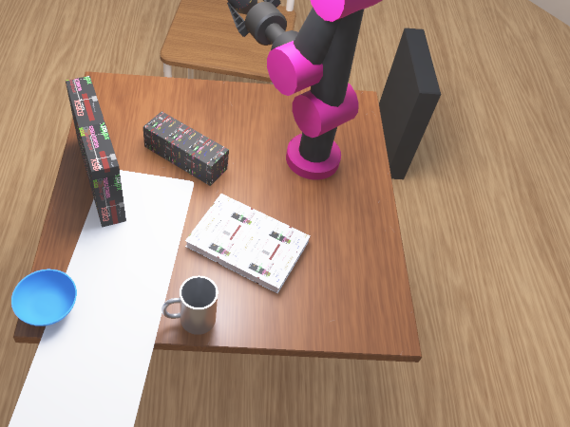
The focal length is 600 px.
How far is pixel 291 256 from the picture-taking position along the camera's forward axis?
1328 millimetres

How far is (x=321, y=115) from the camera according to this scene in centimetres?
133.3

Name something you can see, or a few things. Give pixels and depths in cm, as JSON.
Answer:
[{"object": "mug", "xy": [195, 297], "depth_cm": 123.1}, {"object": "box", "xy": [185, 148], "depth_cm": 141.5}, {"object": "bowl", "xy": [44, 297], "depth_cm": 120.9}]

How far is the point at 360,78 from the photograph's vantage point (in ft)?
9.219

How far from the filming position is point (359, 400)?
6.167ft

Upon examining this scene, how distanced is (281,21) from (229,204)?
434 mm

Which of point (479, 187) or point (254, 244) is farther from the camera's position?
point (479, 187)

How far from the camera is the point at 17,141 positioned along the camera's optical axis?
91.54 inches

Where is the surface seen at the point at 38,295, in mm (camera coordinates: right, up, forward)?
(-505, -169, 1210)

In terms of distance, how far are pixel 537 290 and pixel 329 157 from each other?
1.135 meters

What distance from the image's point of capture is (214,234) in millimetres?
1336

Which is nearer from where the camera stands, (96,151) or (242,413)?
(96,151)

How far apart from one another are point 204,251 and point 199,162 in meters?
0.225

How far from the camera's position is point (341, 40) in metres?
1.214

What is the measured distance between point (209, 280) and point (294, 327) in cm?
21.2

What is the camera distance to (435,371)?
1974mm

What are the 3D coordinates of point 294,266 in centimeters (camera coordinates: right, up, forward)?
(2.2, -11.6, 134.2)

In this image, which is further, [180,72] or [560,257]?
[180,72]
